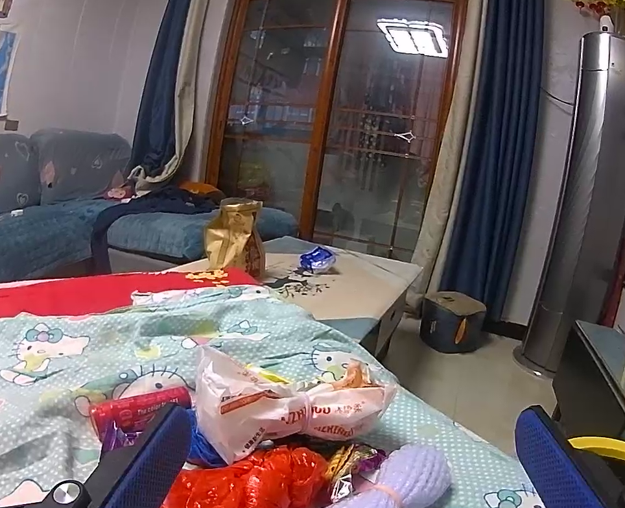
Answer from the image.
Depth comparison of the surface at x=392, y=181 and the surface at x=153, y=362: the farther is the surface at x=392, y=181.
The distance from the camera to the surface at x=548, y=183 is 1.9 meters.
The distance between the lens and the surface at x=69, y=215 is 2.0 meters.
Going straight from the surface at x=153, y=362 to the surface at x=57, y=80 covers 3.2 meters.
